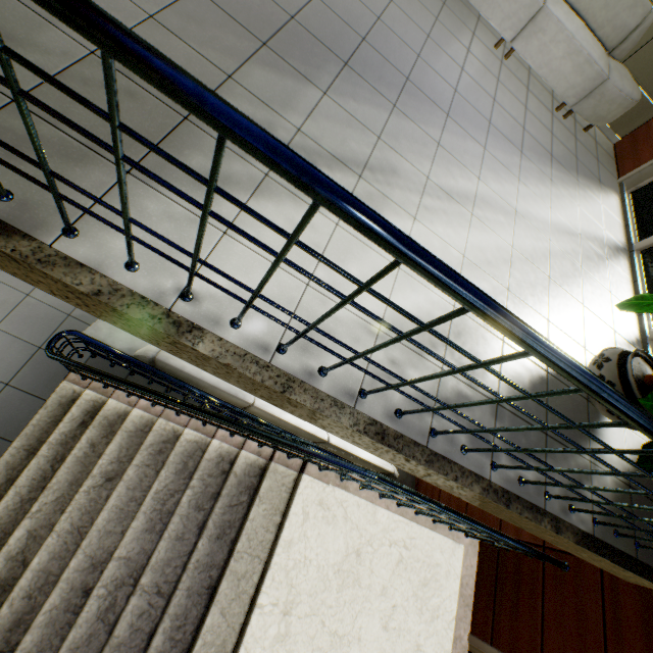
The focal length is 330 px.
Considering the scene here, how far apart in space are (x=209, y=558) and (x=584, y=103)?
6.91m

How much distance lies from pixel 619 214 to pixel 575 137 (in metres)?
1.25

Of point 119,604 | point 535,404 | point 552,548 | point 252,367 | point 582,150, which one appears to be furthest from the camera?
point 582,150

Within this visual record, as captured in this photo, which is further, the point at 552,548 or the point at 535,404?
the point at 552,548

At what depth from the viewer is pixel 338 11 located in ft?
9.22

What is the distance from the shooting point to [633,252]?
407cm

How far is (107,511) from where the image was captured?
3.13 metres

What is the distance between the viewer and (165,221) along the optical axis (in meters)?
1.55

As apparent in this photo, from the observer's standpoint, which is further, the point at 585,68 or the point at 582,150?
the point at 582,150

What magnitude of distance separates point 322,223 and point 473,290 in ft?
4.37

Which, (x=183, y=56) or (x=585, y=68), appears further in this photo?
(x=585, y=68)

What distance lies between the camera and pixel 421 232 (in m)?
2.39

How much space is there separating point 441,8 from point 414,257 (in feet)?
15.9

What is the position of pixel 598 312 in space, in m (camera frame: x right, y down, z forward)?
(2.71, -0.14, 3.25)

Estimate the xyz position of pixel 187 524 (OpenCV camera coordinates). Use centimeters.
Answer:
(-132, 188, 309)

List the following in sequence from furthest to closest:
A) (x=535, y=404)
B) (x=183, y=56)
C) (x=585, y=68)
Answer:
(x=585, y=68)
(x=535, y=404)
(x=183, y=56)

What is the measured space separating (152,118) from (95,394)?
3.34 meters

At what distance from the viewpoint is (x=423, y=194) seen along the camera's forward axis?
2.55 m

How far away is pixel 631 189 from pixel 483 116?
3093mm

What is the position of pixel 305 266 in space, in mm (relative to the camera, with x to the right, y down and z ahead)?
(-117, -334, 1829)

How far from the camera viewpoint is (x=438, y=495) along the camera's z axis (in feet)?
15.5

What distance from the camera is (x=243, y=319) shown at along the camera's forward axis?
5.15 ft

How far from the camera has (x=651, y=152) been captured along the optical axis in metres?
4.59
